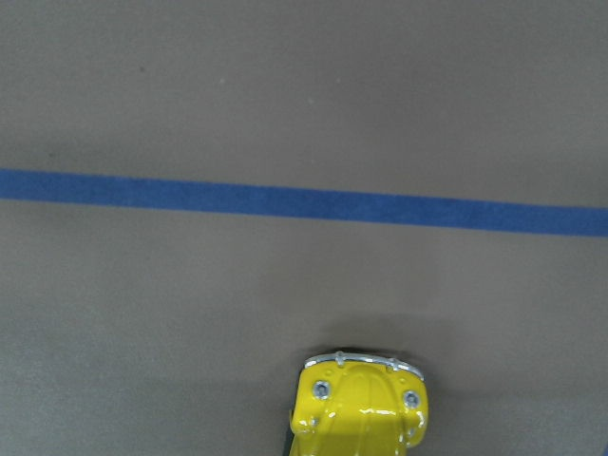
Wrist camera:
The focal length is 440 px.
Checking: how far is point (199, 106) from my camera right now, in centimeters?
12.9 cm
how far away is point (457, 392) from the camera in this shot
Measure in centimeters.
17.8 cm
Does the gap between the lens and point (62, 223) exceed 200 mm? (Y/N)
N
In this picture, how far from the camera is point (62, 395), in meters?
0.177 m
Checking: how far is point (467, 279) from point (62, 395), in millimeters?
164 mm
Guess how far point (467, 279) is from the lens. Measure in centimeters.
15.5 cm
